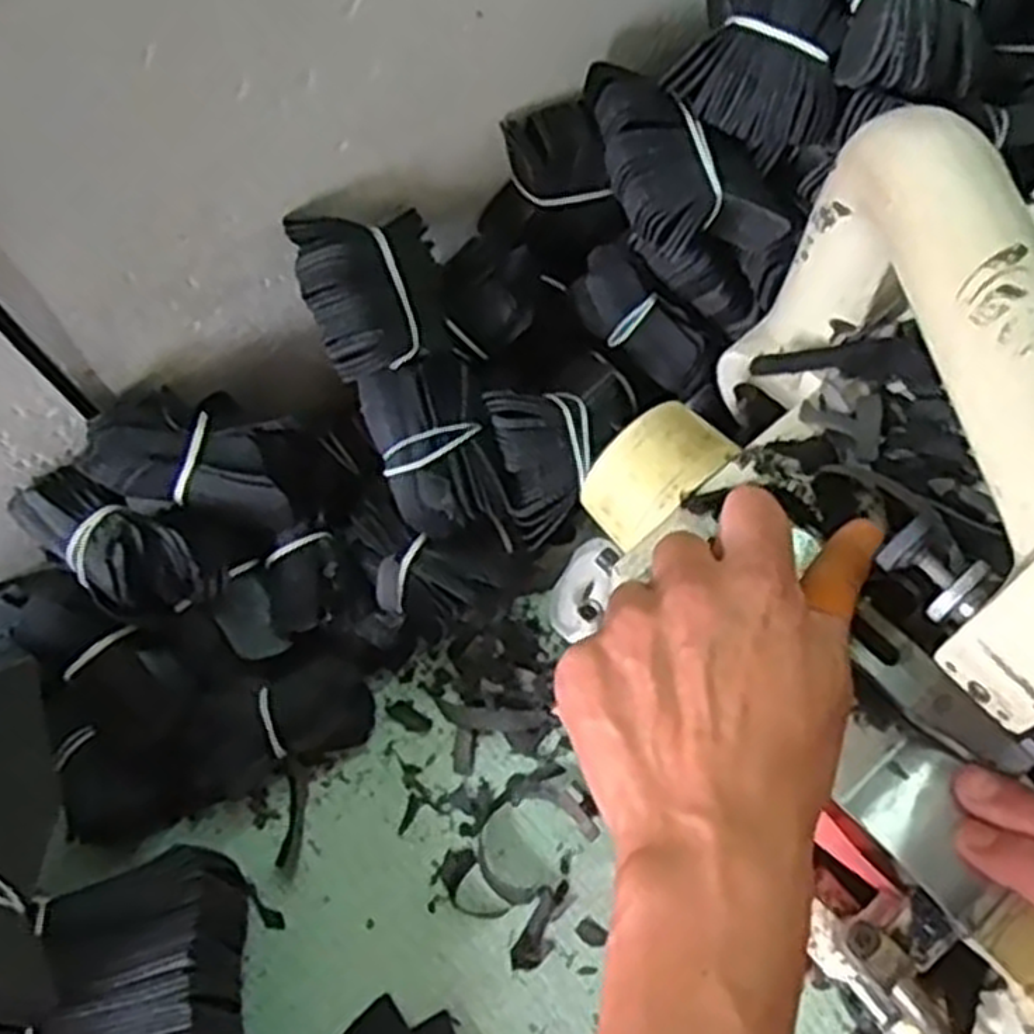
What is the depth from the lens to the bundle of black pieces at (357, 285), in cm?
46.2
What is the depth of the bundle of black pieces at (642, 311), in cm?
52.4
